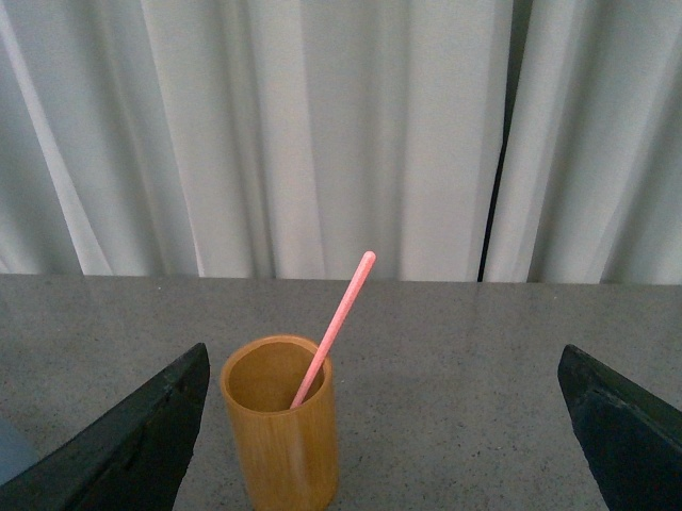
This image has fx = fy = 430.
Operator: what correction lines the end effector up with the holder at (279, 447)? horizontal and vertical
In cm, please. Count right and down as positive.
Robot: [-5.0, 18.6]
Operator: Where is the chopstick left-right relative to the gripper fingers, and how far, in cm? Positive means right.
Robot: -1.3
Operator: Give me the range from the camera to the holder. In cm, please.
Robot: 28.9
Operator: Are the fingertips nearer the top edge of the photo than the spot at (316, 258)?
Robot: no
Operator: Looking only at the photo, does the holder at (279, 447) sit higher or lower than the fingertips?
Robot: lower
